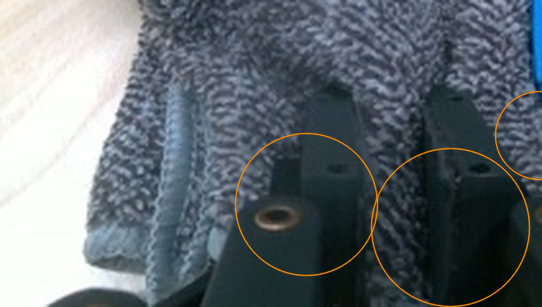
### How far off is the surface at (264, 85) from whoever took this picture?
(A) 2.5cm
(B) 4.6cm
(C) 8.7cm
C

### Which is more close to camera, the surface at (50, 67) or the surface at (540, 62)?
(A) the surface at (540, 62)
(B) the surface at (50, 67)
A

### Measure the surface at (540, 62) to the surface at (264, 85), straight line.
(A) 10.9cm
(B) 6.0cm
B

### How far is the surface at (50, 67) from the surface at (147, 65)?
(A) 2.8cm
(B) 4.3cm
B

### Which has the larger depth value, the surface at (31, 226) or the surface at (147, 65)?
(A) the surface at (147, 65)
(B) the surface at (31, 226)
B

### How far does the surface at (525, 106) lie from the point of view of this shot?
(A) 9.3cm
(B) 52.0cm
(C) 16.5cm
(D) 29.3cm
A

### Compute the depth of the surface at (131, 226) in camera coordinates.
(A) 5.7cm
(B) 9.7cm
B

